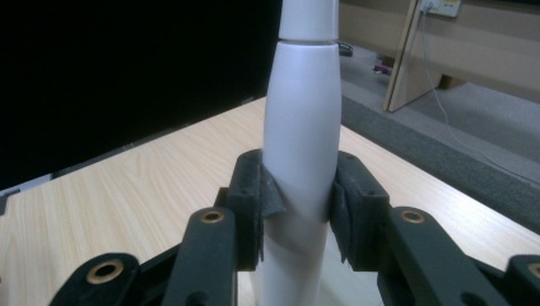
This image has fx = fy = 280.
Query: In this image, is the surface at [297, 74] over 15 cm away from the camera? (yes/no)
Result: no
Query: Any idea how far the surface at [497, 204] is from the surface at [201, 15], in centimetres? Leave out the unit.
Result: 134
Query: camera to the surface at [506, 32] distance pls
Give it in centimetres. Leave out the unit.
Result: 105
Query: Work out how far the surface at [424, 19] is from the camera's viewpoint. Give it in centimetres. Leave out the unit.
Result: 123
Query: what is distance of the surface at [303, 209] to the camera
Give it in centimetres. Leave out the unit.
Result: 9
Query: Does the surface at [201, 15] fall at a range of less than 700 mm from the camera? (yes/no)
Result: yes
